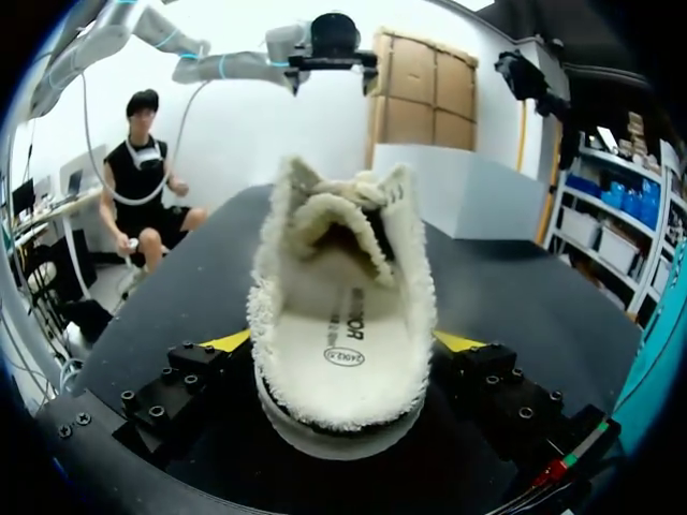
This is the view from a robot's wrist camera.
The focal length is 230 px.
Q1. what's the real distance the spot at pixel <244, 203> to the insole at <339, 334>
A1. 16.1 in

Q2. how far away is the insole at <339, 334> from the camera in this shot
A2. 4.1 in or so.

Q3. Depth estimate for the tongue at <341, 220>, please.
A3. Maybe 5.0 in.

Q4. Give me the depth of the spot at pixel <235, 232>.
A4. Estimated at 11.0 in.

Q5. depth from camera for the spot at pixel <371, 320>
A5. It's about 4.5 in away.

Q6. Say the depth of the spot at pixel <514, 227>.
A6. It's about 14.4 in away.

Q7. Which is further off, the spot at pixel <259, 149> or the spot at pixel <148, 239>?
A7. Looks like the spot at pixel <259, 149>.

Q8. Compute the depth difference, the spot at pixel <244, 203> minus the spot at pixel <369, 72>.
A8. Roughly 8.1 in farther from the camera.

